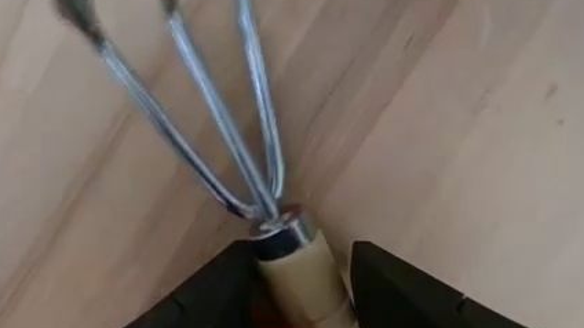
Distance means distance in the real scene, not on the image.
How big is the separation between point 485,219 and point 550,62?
4.1 centimetres

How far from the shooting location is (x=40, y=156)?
9.8 centimetres

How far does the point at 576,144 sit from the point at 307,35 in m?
0.074

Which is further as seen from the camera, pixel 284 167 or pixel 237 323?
pixel 284 167

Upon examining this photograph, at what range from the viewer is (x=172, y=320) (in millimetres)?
66

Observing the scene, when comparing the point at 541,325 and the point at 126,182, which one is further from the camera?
the point at 541,325

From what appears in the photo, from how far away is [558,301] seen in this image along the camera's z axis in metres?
0.123

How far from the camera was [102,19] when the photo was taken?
0.318 ft

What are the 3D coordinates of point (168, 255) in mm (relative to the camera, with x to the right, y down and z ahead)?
(-30, 22, 105)

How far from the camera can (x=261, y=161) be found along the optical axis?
0.347ft

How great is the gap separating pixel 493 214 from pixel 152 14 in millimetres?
96

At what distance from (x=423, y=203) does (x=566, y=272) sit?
0.046m

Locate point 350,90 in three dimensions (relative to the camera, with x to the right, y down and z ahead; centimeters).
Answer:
(1.3, -1.7, 10.7)

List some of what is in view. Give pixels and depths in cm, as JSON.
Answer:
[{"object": "wooden-handled rake", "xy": [305, 274], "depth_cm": 10.0}]

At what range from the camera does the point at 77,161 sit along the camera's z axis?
3.92 inches

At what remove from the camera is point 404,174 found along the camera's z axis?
0.112 m

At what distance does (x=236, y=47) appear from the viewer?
10.2 cm

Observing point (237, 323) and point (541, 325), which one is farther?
point (541, 325)
